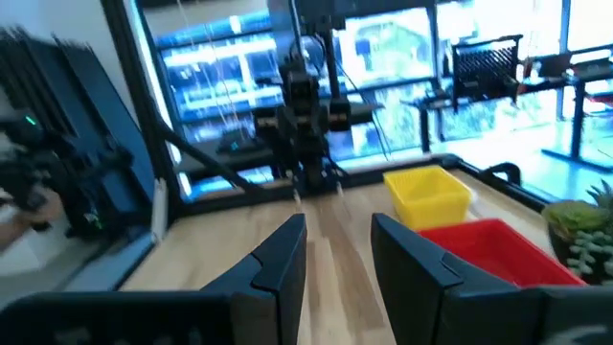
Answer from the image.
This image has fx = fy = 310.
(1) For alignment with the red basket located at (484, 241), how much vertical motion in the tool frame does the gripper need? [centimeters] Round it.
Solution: Down by 18 cm.
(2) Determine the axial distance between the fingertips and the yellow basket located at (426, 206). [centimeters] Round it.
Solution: 37 cm.
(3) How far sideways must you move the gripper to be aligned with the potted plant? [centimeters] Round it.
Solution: Right by 31 cm.
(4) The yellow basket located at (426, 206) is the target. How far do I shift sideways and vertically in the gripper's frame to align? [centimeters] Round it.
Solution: Right by 18 cm; down by 18 cm.
